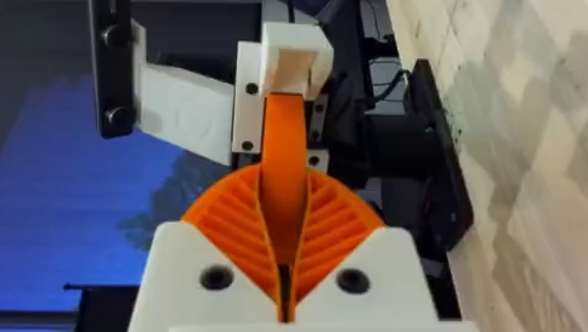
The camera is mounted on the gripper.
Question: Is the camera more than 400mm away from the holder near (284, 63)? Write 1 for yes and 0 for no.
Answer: 0

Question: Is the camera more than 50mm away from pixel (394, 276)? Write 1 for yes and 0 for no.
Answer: 1

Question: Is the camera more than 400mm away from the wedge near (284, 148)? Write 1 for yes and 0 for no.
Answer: 0

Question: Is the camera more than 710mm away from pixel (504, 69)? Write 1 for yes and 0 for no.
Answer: 0

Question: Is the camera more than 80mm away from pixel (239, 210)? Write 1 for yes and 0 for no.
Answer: 1

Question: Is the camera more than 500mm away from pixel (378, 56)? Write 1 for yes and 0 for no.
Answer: 1

